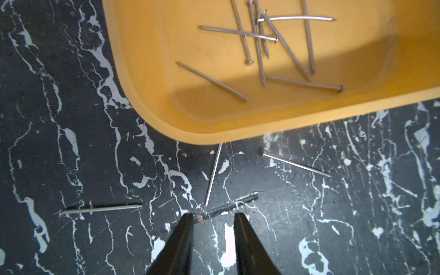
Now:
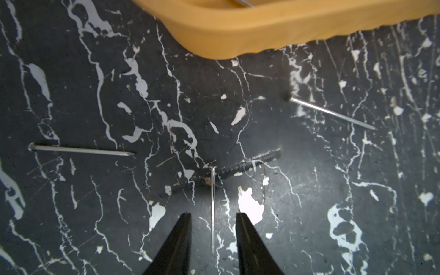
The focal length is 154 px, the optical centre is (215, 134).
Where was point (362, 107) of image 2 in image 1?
[319, 159]
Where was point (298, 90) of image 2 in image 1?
[269, 146]
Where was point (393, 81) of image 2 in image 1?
[341, 140]
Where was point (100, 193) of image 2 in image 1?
[112, 229]
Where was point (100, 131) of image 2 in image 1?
[115, 179]
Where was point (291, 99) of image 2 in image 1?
[264, 154]
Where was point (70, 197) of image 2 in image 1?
[87, 233]
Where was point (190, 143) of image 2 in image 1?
[186, 188]
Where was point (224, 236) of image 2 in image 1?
[213, 266]
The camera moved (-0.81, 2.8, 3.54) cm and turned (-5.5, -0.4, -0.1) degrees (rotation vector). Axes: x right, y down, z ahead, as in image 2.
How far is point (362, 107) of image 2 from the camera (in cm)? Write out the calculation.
Match in image 1: (319, 159)
Lens distortion: small
With the camera's turn undone = (319, 159) rotated by (5.5, 0.4, 0.1) degrees = (319, 144)
Disparity in x = 319 − 362 = -43 px
Pixels from centre = 319 − 215 = 104 px
Depth = (focal length × move right − pixels from centre × move ahead) ÷ disparity = (154 × (-0.81) − 104 × 3.54) ÷ (-43) = (-124.74 − 368.16) ÷ (-43) = -492.9 ÷ (-43) = 11.5 cm
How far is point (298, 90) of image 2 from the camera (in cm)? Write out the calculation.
Match in image 1: (269, 146)
Lens distortion: small
With the camera's turn undone = (269, 146) rotated by (5.5, 0.4, 0.1) degrees = (270, 131)
Disparity in y = 131 − 90 = 41 px
Pixels from centre = 131 − 134 = -3 px
Depth = (focal length × move down − pixels from centre × move ahead) ÷ disparity = (154 × 2.8 − (-3) × 3.54) ÷ 41 = (431.2 − (-10.62)) ÷ 41 = 441.82 ÷ 41 = 10.8 cm
